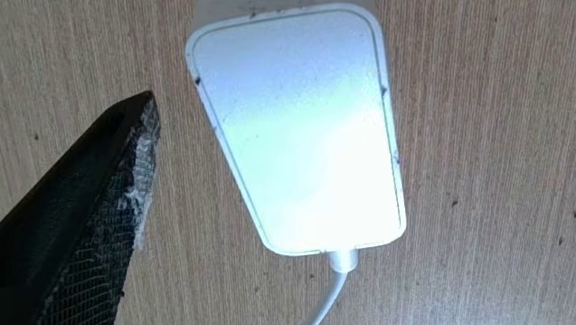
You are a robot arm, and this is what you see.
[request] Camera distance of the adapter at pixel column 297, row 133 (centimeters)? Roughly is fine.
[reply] 9
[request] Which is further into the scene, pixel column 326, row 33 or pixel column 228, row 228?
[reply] pixel column 228, row 228
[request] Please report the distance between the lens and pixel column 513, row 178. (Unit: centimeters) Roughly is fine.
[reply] 15
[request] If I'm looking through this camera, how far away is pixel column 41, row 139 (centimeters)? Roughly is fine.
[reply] 16
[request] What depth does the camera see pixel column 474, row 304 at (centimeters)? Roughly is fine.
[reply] 17
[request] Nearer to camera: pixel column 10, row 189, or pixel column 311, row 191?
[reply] pixel column 311, row 191
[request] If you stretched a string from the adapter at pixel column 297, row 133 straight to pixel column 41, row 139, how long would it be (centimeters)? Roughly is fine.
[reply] 9
